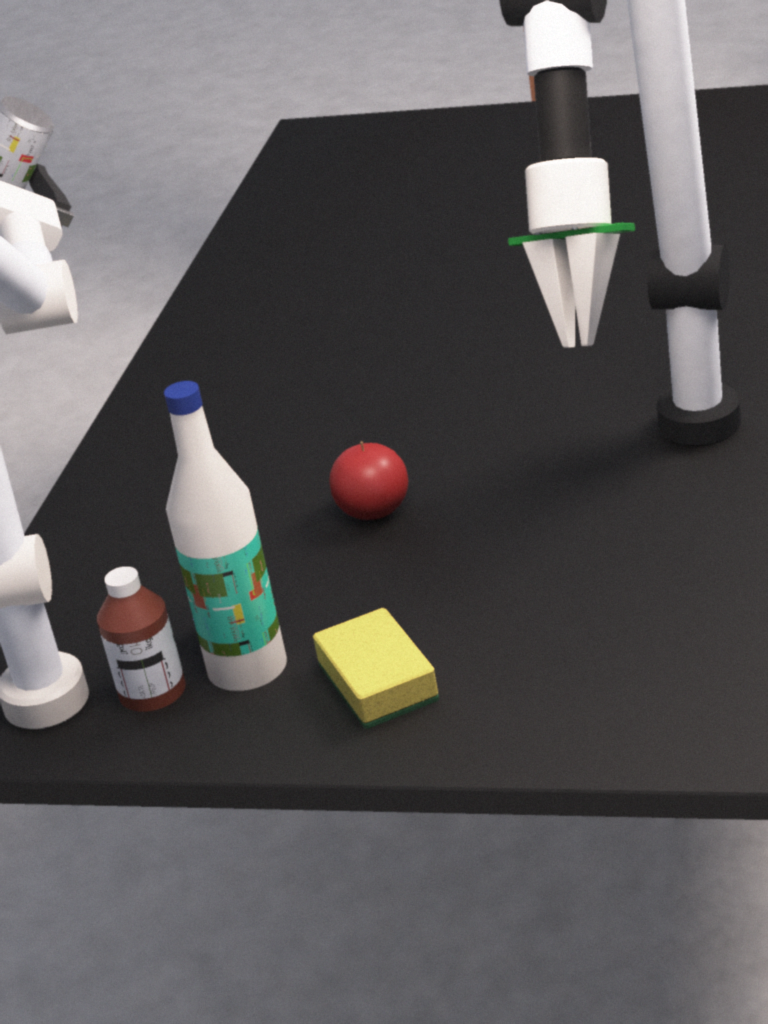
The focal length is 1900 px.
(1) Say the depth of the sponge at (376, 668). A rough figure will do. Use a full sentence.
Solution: Relative to the camera, the sponge at (376, 668) sits at a depth of 170 cm.
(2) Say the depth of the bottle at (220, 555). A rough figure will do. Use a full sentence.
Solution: Relative to the camera, the bottle at (220, 555) sits at a depth of 168 cm.
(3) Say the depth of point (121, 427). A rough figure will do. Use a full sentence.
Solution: Relative to the camera, point (121, 427) sits at a depth of 223 cm.
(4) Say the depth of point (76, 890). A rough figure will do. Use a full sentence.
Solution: Relative to the camera, point (76, 890) sits at a depth of 259 cm.
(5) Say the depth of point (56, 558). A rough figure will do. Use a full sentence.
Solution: Relative to the camera, point (56, 558) sits at a depth of 201 cm.
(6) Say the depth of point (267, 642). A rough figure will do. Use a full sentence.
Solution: Relative to the camera, point (267, 642) sits at a depth of 175 cm.
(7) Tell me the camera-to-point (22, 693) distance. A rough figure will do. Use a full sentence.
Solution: The z-distance from the camera to point (22, 693) is 175 cm.
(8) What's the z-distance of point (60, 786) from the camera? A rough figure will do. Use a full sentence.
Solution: Looking through the camera, point (60, 786) is about 169 cm away.
